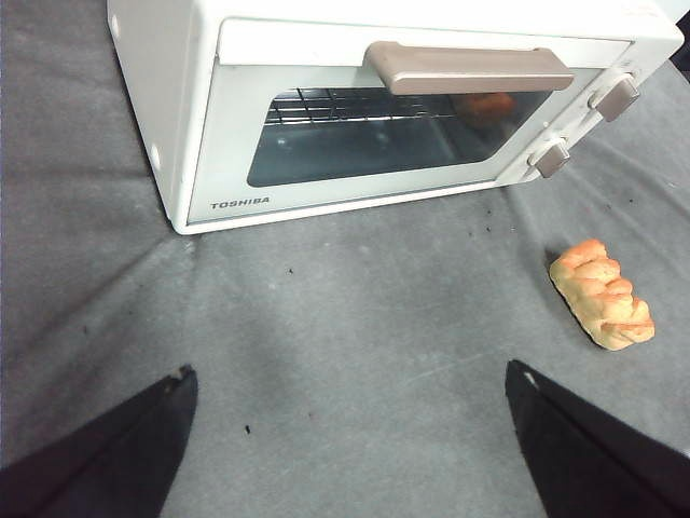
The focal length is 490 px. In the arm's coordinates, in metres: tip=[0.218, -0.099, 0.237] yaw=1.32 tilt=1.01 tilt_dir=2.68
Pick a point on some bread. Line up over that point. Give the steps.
Bread: at (601, 292)
Going straight down, the gripper lands at: (239, 512)
Offset right in the image ~ 0.292 m
Offset up in the image ~ 0.183 m
Image right, in the arm's axes = (cos(yaw), sin(yaw)) = (cos(1.32), sin(1.32)) = (0.248, 0.969)
Image up, in the arm's axes = (-sin(yaw), cos(yaw)) = (-0.969, 0.248)
Move = offset right * image right + offset up * image up = 0.292 * (0.248, 0.969) + 0.183 * (-0.969, 0.248) = (-0.105, 0.328) m
Goal = tip + move = (0.218, -0.099) + (-0.105, 0.328) = (0.113, 0.229) m
Distance to move = sqrt((-0.105)**2 + 0.328**2) = 0.344 m
Lined up already (within 0.02 m)? 0.344 >= 0.02, so no
